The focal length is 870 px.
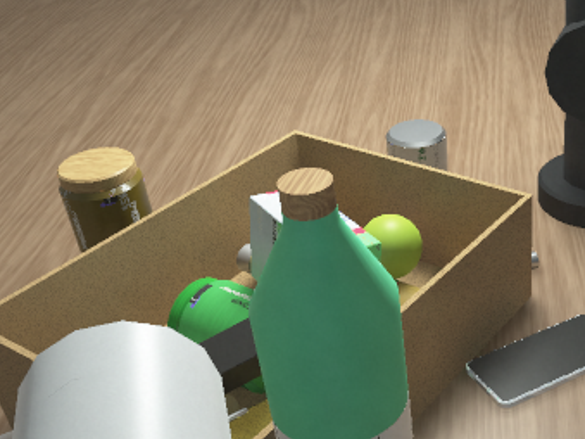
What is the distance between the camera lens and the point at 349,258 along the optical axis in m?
0.479

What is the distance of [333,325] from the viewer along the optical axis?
475 millimetres

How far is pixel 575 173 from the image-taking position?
96.2cm

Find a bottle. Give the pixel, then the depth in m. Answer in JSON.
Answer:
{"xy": [339, 396], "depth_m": 0.494}

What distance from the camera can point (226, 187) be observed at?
92.7 centimetres

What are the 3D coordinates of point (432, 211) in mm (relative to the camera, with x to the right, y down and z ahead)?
(144, -9, 896)

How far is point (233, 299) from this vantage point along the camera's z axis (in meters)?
0.783

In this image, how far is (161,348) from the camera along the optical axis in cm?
24.0

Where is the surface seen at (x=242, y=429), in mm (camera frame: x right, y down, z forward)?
(-39, 167, 698)

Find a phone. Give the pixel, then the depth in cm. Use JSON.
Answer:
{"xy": [544, 360], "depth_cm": 76.4}

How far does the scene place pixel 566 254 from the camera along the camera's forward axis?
91.7 cm

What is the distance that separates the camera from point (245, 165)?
0.939 m
